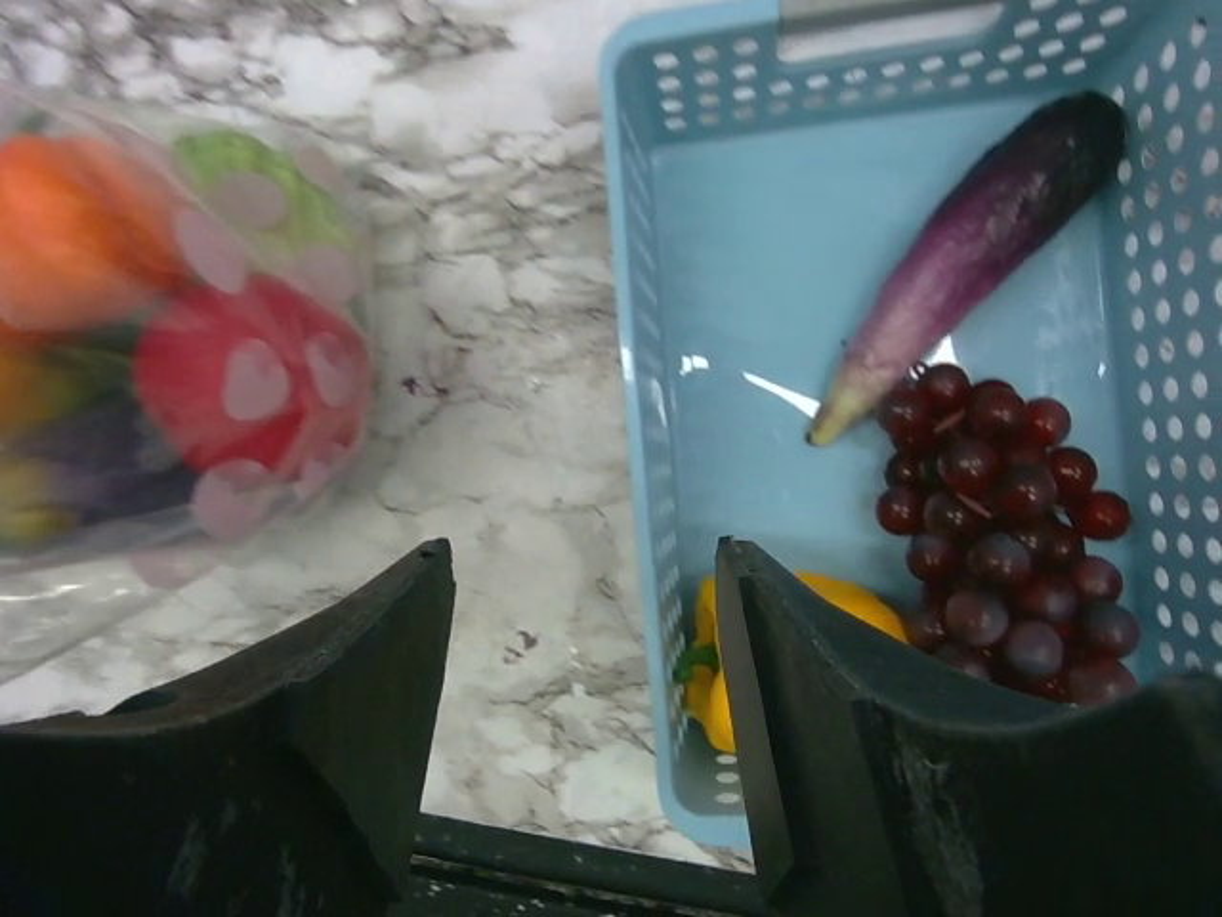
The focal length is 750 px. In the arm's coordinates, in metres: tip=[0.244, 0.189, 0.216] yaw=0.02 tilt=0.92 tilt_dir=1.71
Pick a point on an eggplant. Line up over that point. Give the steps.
Eggplant: pixel (1016, 199)
Spot straight below the gripper: (659, 531)
Offset right in the image: about 0.136 m
Offset up in the image: about 0.123 m
Image right, in the arm's axes = (cos(yaw), sin(yaw)) = (cos(0.02), sin(0.02)) = (1.000, 0.020)
Image up, in the arm's axes = (-sin(yaw), cos(yaw)) = (-0.020, 1.000)
Move = offset right * image right + offset up * image up = 0.136 * (1.000, 0.020) + 0.123 * (-0.020, 1.000) = (0.134, 0.126) m
Target = tip + move = (0.244, 0.189) + (0.134, 0.126) = (0.378, 0.315) m
Distance to move = sqrt(0.134^2 + 0.126^2) = 0.184 m
Lined up before moving (within 0.02 m)? 0.184 >= 0.02, so no
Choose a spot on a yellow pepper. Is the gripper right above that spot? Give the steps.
Yellow pepper: pixel (697, 669)
Spot straight below the gripper: (659, 531)
Offset right in the image: about 0.012 m
Offset up in the image: about -0.053 m
Image right, in the arm's axes = (cos(yaw), sin(yaw)) = (cos(0.02), sin(0.02)) = (1.000, 0.020)
Image up, in the arm's axes = (-sin(yaw), cos(yaw)) = (-0.020, 1.000)
Move = offset right * image right + offset up * image up = 0.012 * (1.000, 0.020) + (-0.053) * (-0.020, 1.000) = (0.013, -0.053) m
Target = tip + move = (0.244, 0.189) + (0.013, -0.053) = (0.257, 0.136) m
Distance to move = sqrt(0.013^2 + (-0.053)^2) = 0.055 m
Lined up (within 0.02 m)? 0.055 >= 0.02, so no
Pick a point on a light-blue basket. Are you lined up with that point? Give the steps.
Light-blue basket: pixel (774, 182)
Spot straight below the gripper: (659, 531)
Offset right in the image: about 0.047 m
Offset up in the image: about 0.153 m
Image right, in the arm's axes = (cos(yaw), sin(yaw)) = (cos(0.02), sin(0.02)) = (1.000, 0.020)
Image up, in the arm's axes = (-sin(yaw), cos(yaw)) = (-0.020, 1.000)
Move = offset right * image right + offset up * image up = 0.047 * (1.000, 0.020) + 0.153 * (-0.020, 1.000) = (0.044, 0.154) m
Target = tip + move = (0.244, 0.189) + (0.044, 0.154) = (0.288, 0.343) m
Distance to move = sqrt(0.044^2 + 0.154^2) = 0.160 m
Lined up (within 0.02 m)? 0.160 >= 0.02, so no
